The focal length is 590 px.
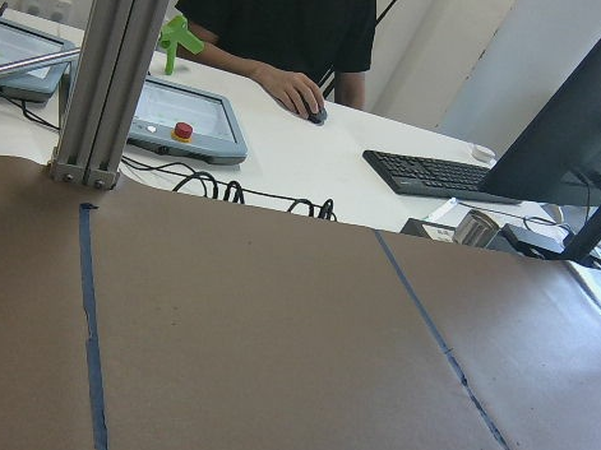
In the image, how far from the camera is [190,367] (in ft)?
1.625

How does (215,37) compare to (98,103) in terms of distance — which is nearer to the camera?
(98,103)

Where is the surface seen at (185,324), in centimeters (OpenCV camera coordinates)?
(-10.4, 9.0, 53.2)

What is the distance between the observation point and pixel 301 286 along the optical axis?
2.153 feet

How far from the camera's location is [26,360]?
43.1 cm

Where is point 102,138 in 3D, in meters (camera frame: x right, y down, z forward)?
(-0.199, -0.087, 0.592)

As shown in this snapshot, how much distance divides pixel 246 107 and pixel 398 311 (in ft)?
2.287

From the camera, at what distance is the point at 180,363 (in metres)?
0.493

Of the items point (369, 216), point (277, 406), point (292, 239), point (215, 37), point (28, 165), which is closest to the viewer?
point (277, 406)

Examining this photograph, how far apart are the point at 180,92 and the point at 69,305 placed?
693 mm

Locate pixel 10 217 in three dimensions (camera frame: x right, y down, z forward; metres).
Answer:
(-0.270, -0.007, 0.543)

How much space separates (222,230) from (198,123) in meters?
0.415

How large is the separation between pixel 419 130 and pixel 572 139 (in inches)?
24.57

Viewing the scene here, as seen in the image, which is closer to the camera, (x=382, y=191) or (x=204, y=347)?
(x=204, y=347)

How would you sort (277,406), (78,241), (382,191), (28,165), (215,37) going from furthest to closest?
(215,37) → (382,191) → (28,165) → (78,241) → (277,406)

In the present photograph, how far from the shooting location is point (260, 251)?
2.214 feet

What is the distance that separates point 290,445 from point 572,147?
0.813 meters

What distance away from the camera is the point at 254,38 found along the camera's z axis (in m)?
1.486

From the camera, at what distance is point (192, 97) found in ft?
3.653

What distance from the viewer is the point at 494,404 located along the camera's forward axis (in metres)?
0.637

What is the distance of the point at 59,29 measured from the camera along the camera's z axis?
113.2cm

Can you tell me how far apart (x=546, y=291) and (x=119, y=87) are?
2.282 ft

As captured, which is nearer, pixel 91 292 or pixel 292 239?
pixel 91 292
